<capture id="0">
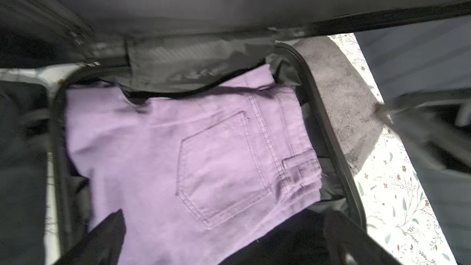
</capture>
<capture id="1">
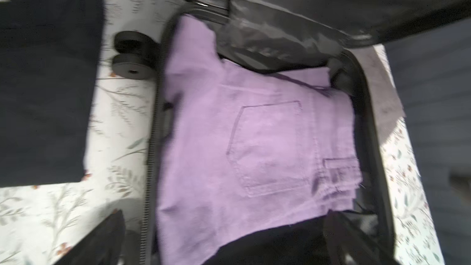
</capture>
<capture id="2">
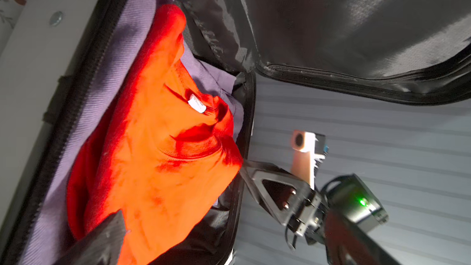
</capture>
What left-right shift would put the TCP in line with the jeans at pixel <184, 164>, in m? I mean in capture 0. Left 0.052 m.
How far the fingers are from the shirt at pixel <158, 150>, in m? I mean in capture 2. Around 0.142 m.
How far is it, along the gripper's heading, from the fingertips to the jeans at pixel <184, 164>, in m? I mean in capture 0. Around 0.162 m.
